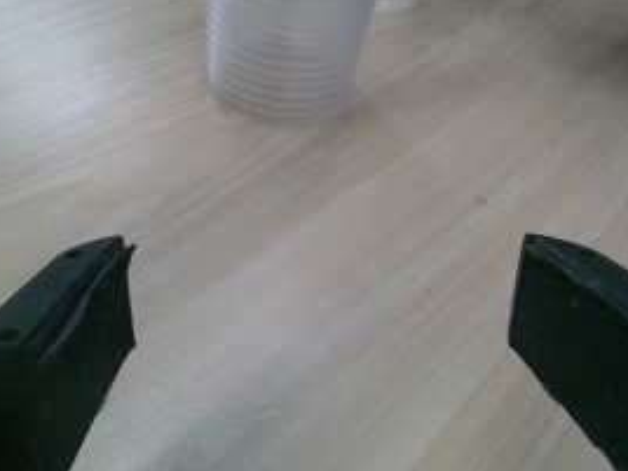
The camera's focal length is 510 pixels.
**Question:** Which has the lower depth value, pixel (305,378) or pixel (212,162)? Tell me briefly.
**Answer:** Pixel (305,378), by the look of it.

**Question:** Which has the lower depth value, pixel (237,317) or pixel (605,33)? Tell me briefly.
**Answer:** Pixel (237,317), by the look of it.

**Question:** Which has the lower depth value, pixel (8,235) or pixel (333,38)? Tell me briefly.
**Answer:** Pixel (8,235), by the look of it.

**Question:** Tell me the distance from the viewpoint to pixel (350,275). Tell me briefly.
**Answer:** I'd estimate 18.2cm.

